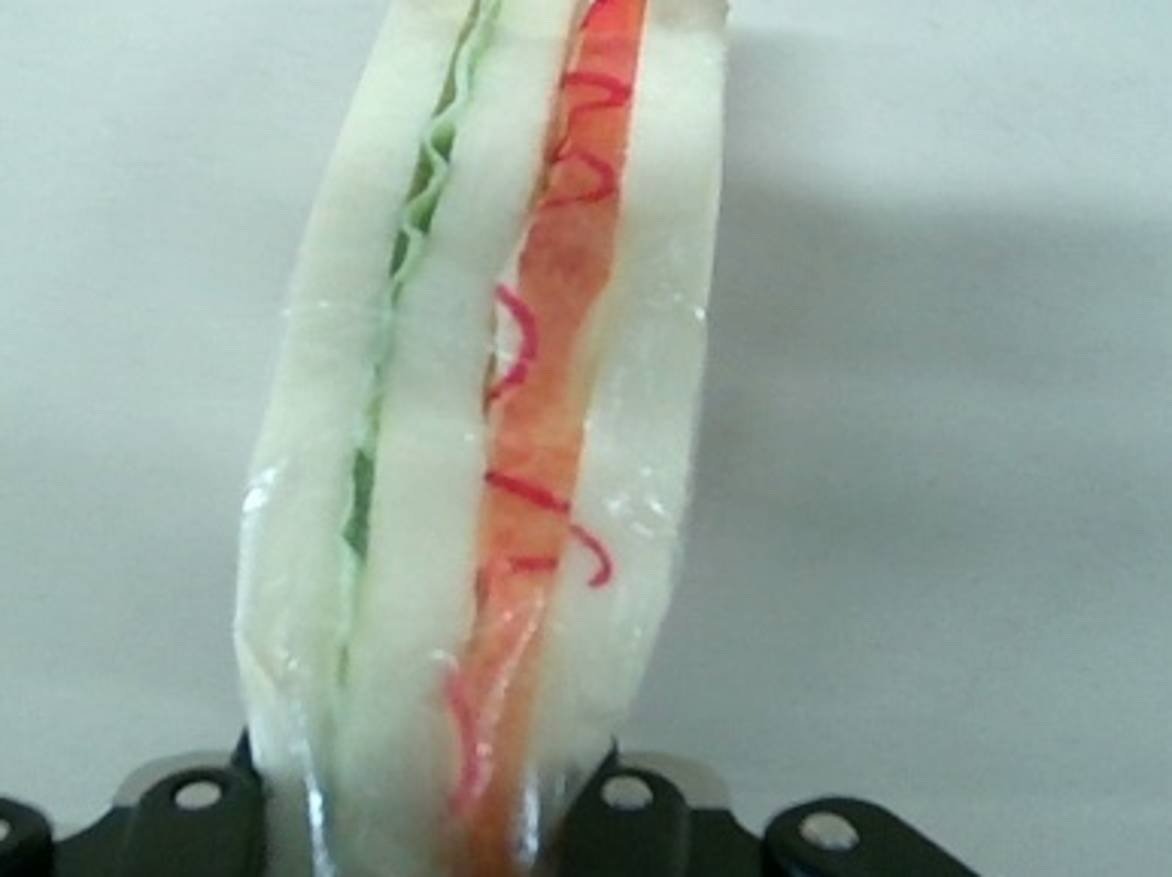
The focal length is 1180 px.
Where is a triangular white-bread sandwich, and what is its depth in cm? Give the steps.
Pixel: (472, 465)
Opposite edges: (255, 459), (679, 520)
Size in the image = sqrt((679 - 255)**2 + (520 - 459)**2) = 428 px
True size ~ 4.4 cm
Distance from the camera = focal length * true size / size in the image = 1180 * 4.4 / 428 = 12.1 cm
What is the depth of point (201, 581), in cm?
24.5
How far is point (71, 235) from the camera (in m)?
0.227
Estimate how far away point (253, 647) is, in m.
0.119
